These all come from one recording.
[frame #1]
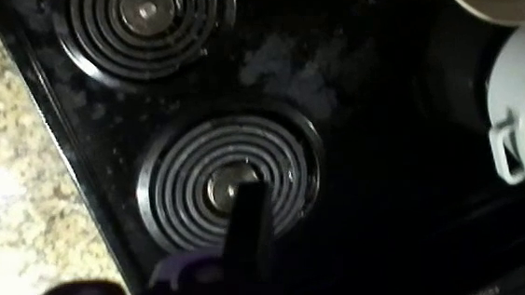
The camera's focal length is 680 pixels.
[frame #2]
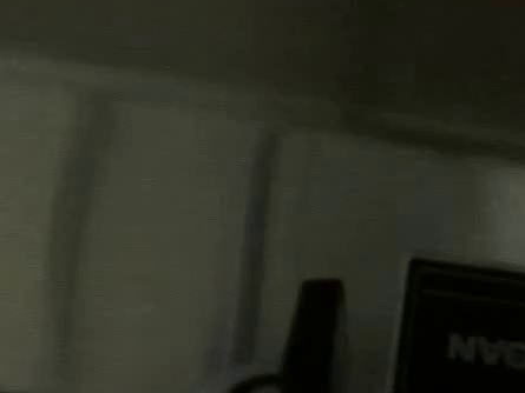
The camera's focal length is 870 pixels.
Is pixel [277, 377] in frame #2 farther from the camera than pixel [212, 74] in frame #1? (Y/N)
N

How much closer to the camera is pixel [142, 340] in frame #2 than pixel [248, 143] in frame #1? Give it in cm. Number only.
57.1

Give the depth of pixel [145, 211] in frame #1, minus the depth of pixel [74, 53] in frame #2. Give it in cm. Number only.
55.8

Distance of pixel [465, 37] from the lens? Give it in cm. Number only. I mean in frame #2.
18.0

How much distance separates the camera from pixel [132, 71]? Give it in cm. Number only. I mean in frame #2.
18.3

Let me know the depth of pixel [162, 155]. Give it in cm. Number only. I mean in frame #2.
18.0

